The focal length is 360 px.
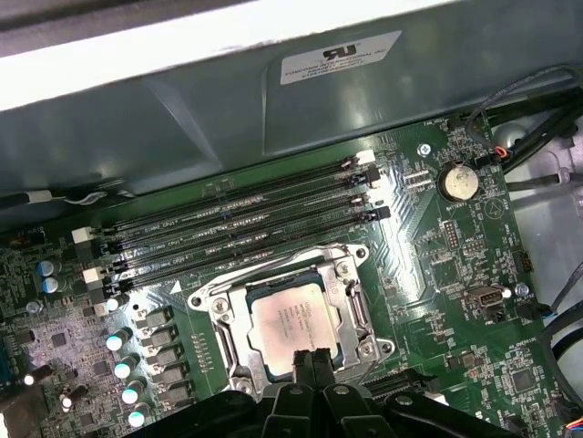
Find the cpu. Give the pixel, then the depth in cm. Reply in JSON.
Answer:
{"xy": [295, 321], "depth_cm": 19.4}

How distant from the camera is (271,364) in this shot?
194mm

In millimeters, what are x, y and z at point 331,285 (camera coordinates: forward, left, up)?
(197, -22, -33)

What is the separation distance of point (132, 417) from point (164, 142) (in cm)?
14.7

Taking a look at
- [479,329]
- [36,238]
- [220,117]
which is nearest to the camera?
[220,117]

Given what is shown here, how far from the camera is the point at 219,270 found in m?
0.198

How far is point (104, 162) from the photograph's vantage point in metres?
0.134

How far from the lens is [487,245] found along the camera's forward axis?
0.697 feet

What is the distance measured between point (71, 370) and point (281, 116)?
0.575 feet

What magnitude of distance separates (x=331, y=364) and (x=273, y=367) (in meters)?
0.069

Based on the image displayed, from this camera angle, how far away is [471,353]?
8.21 inches

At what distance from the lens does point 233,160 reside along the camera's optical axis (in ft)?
0.583

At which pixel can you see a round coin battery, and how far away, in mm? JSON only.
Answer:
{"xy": [457, 181], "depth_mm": 205}

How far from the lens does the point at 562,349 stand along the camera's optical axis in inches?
8.62

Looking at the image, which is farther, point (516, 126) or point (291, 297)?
point (516, 126)

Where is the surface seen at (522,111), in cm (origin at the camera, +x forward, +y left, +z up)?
(23.1, -15.0, 7.2)

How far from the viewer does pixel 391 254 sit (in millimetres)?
207

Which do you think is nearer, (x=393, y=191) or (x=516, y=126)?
(x=393, y=191)

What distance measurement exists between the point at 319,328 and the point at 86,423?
135 mm

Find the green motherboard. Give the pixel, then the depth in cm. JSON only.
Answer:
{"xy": [437, 274], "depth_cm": 20.9}
